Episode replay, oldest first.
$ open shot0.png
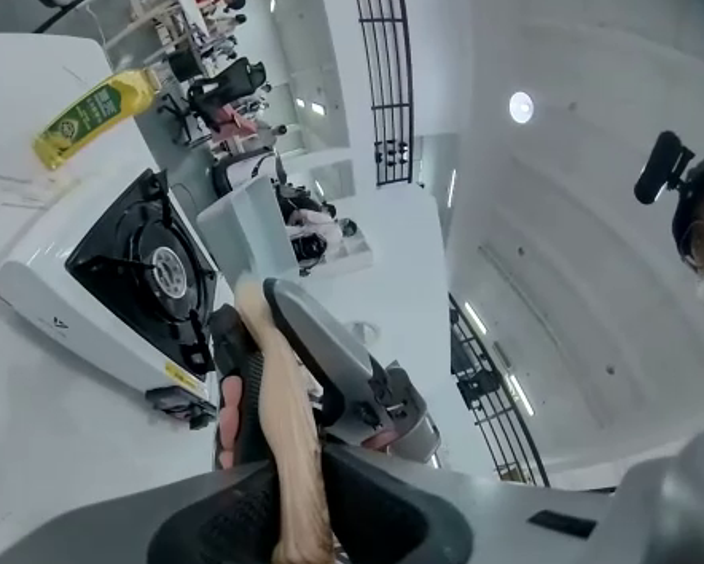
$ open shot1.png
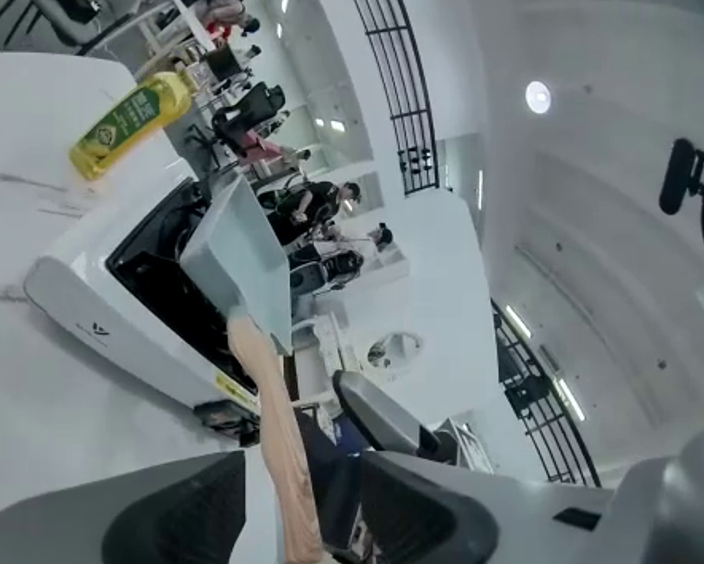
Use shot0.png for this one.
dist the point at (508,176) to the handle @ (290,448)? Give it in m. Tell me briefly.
Approximately 5.99 m.
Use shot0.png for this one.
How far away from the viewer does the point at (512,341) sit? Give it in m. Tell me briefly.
Around 5.25 m.
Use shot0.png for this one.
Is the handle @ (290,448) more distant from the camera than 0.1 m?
No.
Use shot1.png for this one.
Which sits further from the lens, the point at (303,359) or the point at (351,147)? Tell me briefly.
The point at (351,147) is the more distant one.
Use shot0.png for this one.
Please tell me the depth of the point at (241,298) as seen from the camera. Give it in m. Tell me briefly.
It's 0.13 m away.
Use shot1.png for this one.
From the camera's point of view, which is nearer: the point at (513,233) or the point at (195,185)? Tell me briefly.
Should be the point at (195,185).
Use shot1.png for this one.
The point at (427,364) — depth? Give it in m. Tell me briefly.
Depth: 2.40 m.
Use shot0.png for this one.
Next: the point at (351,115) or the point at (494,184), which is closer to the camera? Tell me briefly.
Going with the point at (351,115).
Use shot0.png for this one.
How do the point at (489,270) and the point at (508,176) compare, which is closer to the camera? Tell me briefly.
The point at (508,176) is closer.
